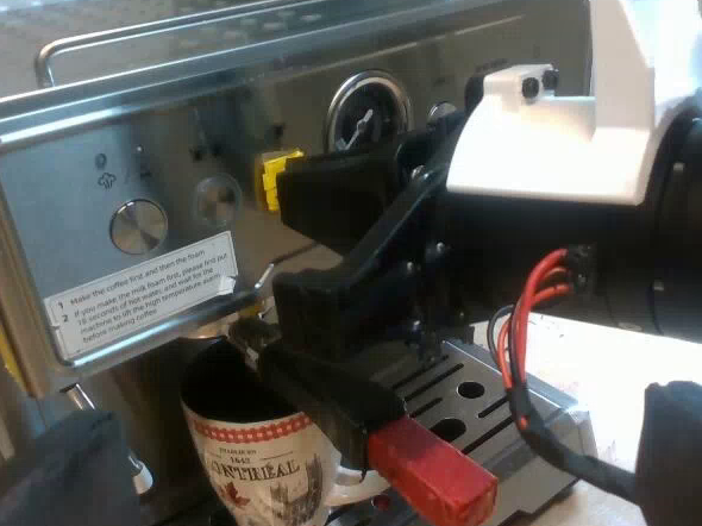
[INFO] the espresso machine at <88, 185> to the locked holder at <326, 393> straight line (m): 0.115
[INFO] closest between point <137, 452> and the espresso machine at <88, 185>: espresso machine at <88, 185>
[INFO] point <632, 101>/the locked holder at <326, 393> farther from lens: locked holder at <326, 393>
